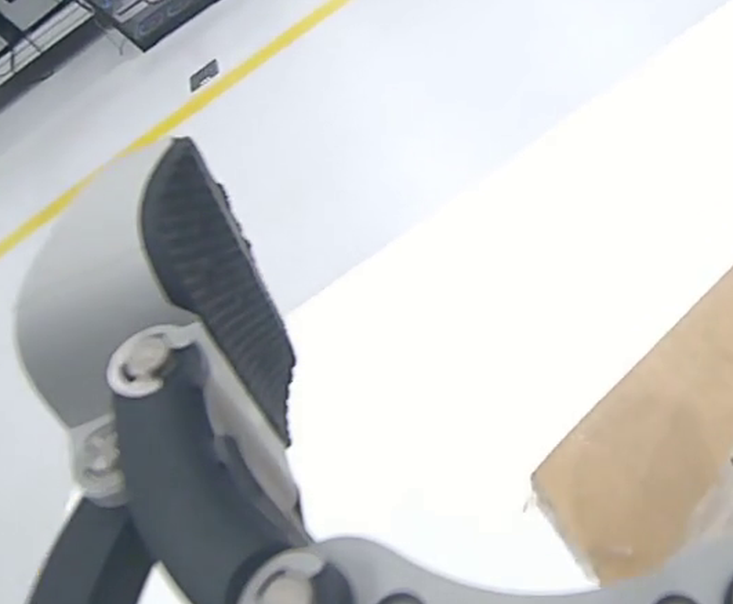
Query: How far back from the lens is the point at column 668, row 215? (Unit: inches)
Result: 16.0
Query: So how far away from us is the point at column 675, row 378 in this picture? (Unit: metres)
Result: 0.201
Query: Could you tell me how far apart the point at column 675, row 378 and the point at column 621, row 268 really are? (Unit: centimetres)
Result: 22.6
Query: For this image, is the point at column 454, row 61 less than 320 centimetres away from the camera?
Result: yes
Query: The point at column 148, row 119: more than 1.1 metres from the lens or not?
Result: yes
